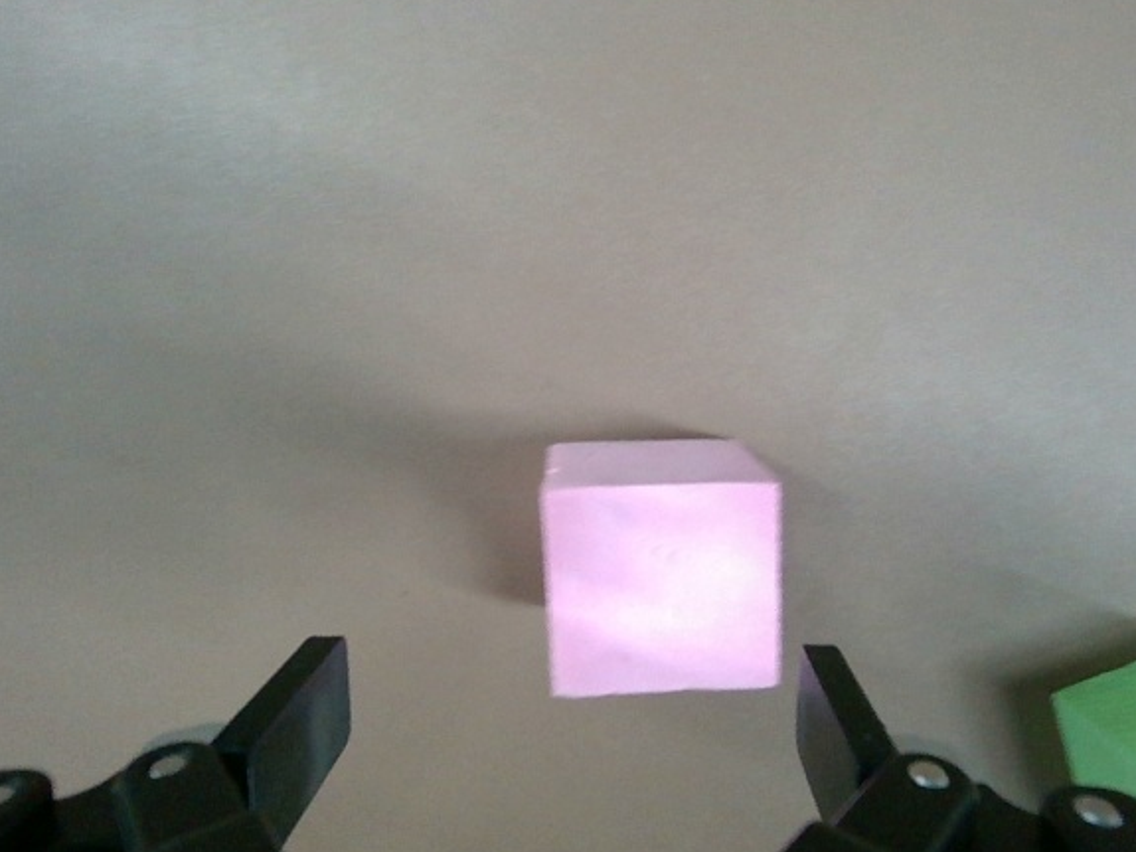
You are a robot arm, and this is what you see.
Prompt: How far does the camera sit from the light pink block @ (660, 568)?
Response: I'd estimate 8.0 inches.

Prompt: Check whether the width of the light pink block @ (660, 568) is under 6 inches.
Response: Yes.

